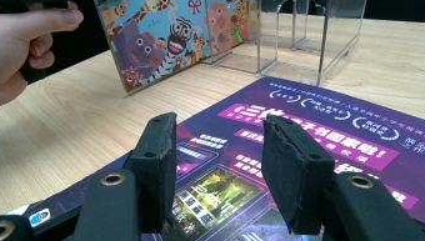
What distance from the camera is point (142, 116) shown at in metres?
0.327

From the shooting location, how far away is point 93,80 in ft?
1.434

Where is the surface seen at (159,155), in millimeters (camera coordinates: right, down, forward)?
(-15, 10, 76)

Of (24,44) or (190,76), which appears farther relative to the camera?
(190,76)

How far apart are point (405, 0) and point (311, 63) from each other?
1438 mm

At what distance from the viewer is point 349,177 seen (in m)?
0.074

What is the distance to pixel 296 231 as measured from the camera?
0.269 ft

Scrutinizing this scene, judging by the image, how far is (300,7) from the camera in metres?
0.392

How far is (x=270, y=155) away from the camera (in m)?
0.102

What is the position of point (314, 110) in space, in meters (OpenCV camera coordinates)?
(0.080, -0.008, 0.217)

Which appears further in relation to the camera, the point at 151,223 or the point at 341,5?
the point at 341,5

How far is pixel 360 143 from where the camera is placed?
0.591 ft

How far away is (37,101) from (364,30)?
1.749 ft

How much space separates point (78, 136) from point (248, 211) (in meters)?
0.242

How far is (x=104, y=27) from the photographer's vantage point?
0.324m

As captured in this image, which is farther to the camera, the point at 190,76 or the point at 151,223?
the point at 190,76

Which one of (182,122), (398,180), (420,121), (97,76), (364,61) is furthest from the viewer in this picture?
(97,76)

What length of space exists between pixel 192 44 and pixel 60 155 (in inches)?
9.59

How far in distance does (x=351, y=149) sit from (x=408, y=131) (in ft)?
0.140

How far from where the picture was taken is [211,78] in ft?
1.275

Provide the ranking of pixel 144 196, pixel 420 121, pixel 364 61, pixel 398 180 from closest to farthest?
pixel 144 196 → pixel 398 180 → pixel 420 121 → pixel 364 61

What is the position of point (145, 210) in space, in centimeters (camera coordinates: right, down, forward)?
(-2.0, 2.6, 7.8)

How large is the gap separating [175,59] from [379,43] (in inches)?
11.79
